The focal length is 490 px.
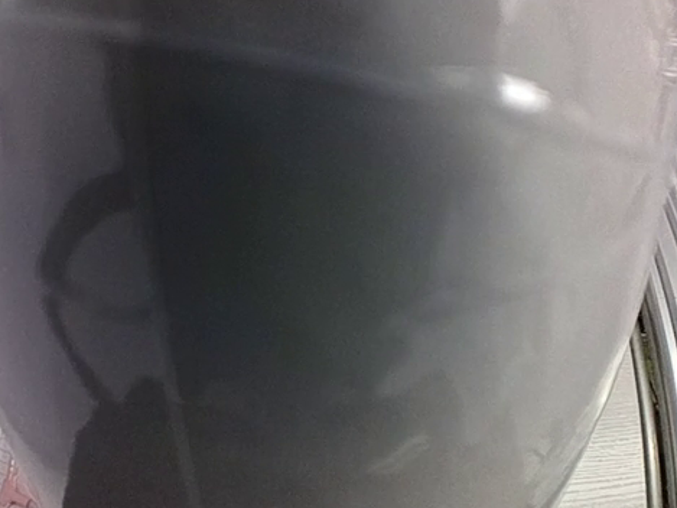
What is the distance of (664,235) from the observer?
377 millimetres

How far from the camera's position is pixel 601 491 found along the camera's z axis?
0.923 feet

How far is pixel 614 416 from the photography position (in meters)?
0.309

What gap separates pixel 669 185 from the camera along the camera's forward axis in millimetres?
402

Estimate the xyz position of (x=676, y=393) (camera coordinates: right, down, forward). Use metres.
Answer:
(0.256, 0.108, 0.304)

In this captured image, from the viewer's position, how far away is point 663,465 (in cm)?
28.3

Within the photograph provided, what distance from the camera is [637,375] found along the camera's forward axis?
12.71 inches

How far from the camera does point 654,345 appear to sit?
33.0 cm

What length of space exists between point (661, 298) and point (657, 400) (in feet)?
0.284

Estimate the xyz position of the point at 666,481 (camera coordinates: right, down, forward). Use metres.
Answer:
(0.237, 0.165, 0.276)

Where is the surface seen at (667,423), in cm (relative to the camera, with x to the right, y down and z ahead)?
(24.6, 12.8, 29.7)

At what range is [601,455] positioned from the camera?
29.6 centimetres

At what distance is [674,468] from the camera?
27.7 centimetres
